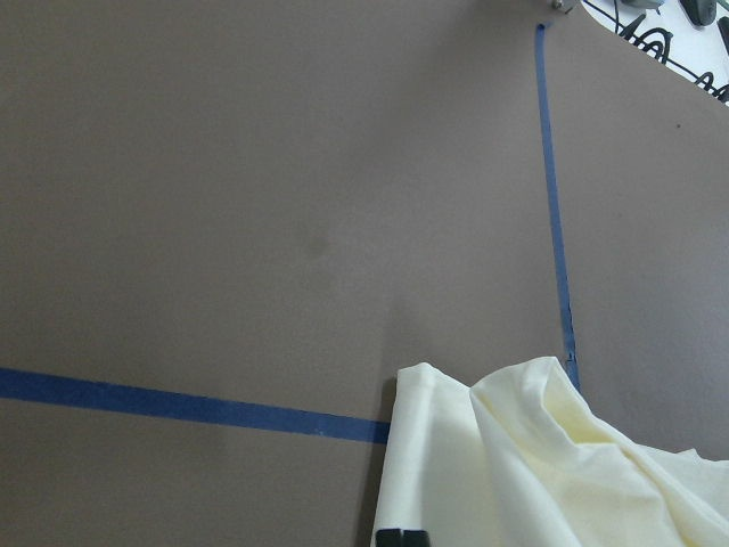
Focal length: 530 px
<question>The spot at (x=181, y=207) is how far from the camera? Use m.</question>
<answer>That's 0.237 metres.</answer>
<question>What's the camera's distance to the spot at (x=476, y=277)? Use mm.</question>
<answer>Its depth is about 313 millimetres.</answer>
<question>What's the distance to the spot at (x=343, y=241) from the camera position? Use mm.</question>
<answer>275 millimetres.</answer>
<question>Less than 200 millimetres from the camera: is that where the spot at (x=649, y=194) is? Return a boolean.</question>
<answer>False</answer>
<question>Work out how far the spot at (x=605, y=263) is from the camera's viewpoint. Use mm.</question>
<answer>I'd say 379 millimetres.</answer>
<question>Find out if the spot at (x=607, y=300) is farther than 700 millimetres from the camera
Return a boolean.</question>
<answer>False</answer>
